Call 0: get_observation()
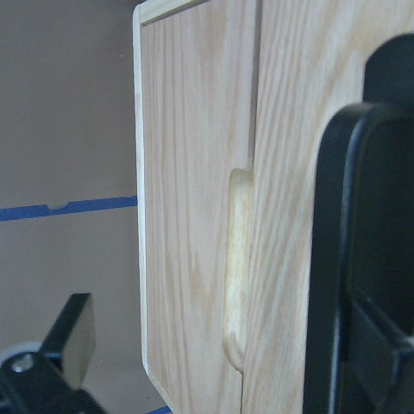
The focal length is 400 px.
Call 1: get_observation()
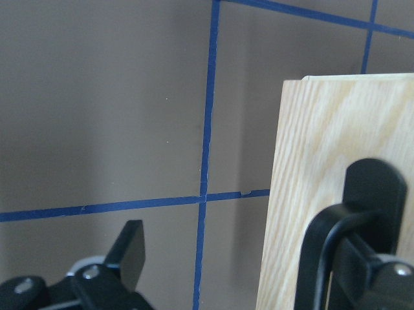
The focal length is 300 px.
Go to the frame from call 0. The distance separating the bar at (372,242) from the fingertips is sixty-three millimetres.
